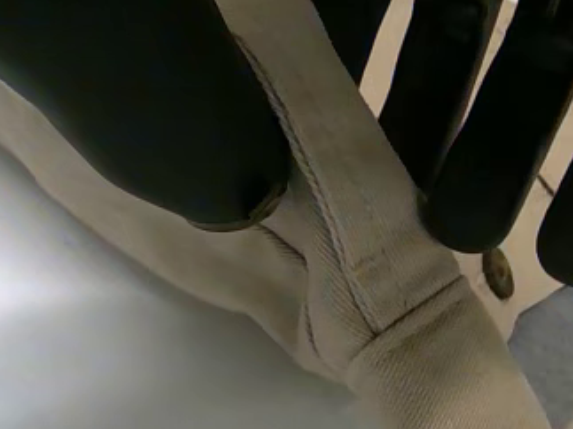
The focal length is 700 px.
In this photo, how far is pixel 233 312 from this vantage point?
202mm

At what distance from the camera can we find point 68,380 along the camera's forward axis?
170 millimetres

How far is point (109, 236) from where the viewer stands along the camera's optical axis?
0.20 m

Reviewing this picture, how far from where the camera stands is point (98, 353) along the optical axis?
17.8cm

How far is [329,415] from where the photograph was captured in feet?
0.62

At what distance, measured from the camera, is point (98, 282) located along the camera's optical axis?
0.632 feet

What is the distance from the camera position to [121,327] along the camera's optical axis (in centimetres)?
18.5

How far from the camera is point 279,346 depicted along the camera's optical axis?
0.654ft

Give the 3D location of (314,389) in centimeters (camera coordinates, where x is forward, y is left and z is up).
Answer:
(19.4, -0.8, -4.9)

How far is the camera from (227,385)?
0.18 m
